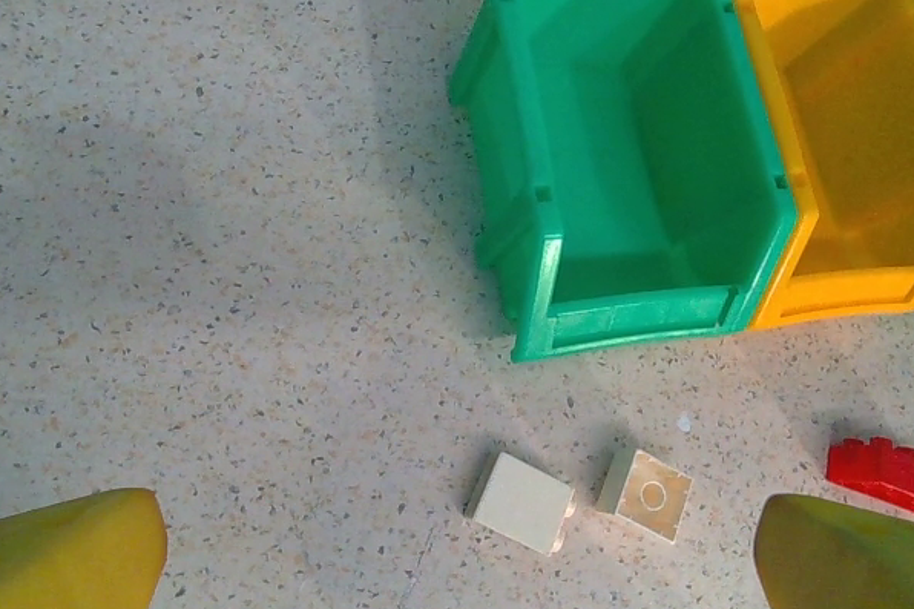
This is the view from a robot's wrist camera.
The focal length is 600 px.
Query: Robot, how far are your fingertips from the orange-yellow bin at column 856, row 109?
Result: roughly 36.8 cm
